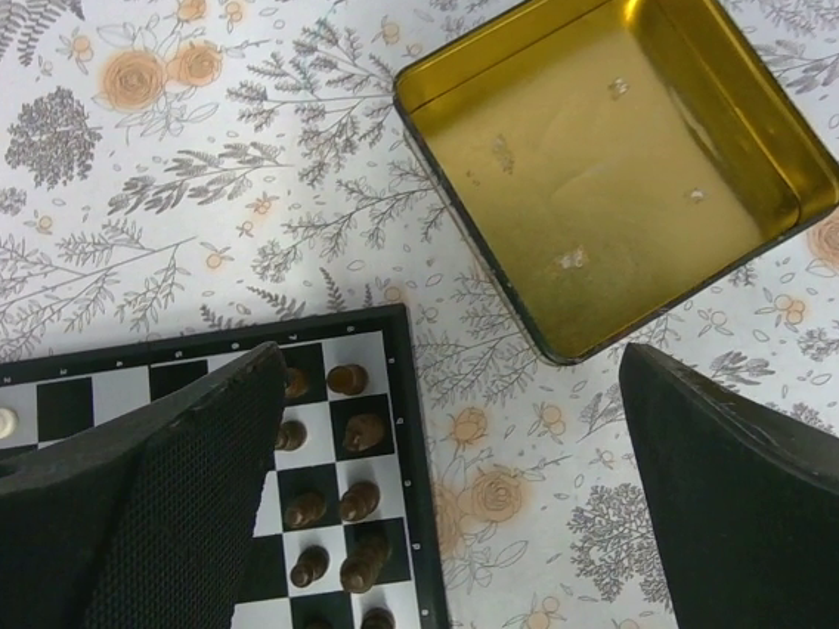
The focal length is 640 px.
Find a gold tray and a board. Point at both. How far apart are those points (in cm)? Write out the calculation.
Gold tray: at (628, 160), depth ≈ 36.2 cm
Board: at (71, 392), depth ≈ 34.2 cm
Gap in the image plane ≈ 33.1 cm
Depth gap = 36.2 - 34.2 = 2.0 cm
Straight-line distance = √(gap in the image plane² + depth gap²) = √(33.1² + 2.0²) = 33.2 cm
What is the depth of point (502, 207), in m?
0.361
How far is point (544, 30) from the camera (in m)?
0.357
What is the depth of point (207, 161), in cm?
37.7
